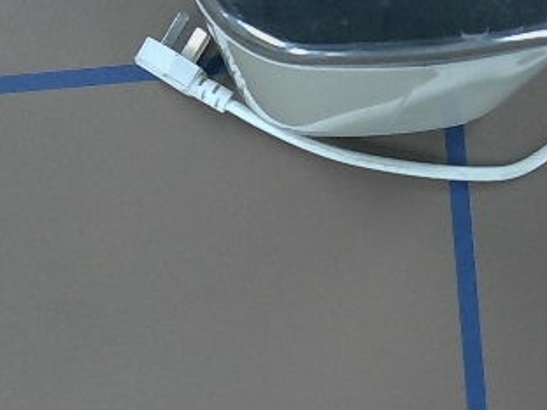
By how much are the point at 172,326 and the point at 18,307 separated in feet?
0.278

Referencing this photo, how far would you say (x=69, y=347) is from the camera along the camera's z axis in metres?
0.431

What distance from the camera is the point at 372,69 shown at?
0.263 meters

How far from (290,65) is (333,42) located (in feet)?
0.056

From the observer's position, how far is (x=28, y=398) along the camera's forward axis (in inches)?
16.95

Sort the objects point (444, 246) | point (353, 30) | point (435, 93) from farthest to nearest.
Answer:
1. point (444, 246)
2. point (435, 93)
3. point (353, 30)

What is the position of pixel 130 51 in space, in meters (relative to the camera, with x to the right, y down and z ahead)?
(-0.078, -0.084, 0.441)

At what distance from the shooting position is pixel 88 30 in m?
0.443

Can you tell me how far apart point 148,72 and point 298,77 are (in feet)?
0.579

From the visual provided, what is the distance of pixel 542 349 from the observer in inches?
16.49

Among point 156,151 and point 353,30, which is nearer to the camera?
point 353,30

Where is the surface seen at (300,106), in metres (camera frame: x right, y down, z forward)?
(0.011, -0.041, 0.340)

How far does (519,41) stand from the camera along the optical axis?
252 millimetres

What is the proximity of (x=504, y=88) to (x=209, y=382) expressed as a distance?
211mm

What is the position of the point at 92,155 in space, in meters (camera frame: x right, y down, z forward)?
(-0.098, -0.027, 0.438)

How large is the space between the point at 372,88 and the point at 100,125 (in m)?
0.192

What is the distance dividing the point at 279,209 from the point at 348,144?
0.162 ft

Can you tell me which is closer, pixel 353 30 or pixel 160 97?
pixel 353 30

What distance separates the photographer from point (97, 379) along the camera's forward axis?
1.409 feet

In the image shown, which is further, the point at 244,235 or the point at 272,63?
the point at 244,235

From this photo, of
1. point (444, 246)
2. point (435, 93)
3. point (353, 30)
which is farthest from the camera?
point (444, 246)

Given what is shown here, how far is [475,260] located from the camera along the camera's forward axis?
42.4 centimetres

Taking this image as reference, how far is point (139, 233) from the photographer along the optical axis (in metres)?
0.434
